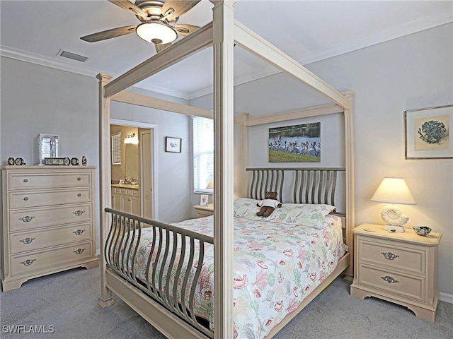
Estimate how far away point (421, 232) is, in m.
2.360
